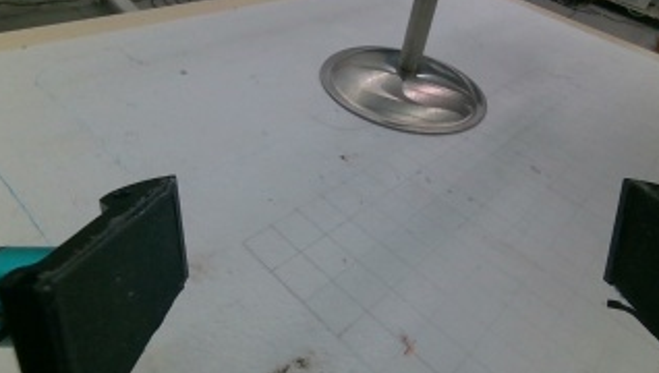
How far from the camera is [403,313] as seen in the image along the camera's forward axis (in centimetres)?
22.2

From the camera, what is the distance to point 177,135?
303 mm

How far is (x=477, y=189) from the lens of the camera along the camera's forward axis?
0.996 ft

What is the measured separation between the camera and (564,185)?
323mm

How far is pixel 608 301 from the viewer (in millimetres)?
244

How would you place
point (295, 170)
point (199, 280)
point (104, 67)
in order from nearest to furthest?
point (199, 280), point (295, 170), point (104, 67)

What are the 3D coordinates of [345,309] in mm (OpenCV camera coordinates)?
(8, 60, 220)

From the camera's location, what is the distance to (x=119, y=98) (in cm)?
32.4

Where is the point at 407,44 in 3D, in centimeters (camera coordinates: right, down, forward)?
(6.6, -12.0, 37.5)

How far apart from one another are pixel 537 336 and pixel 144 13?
0.433 m

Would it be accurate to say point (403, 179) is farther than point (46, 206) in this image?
Yes

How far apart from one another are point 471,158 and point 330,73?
0.144 meters

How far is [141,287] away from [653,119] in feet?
1.666

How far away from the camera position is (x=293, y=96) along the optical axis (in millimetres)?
360

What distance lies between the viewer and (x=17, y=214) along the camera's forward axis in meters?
0.235

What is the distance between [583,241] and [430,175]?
106mm

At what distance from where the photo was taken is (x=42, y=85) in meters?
0.324

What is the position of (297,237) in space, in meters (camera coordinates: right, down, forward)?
(-0.017, 0.028, 0.250)

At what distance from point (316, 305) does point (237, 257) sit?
4.8cm

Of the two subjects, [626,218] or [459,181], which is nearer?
[626,218]

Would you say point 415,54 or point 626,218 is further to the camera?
point 415,54

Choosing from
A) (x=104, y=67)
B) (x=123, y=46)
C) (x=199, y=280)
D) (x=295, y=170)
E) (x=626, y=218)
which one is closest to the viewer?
(x=626, y=218)
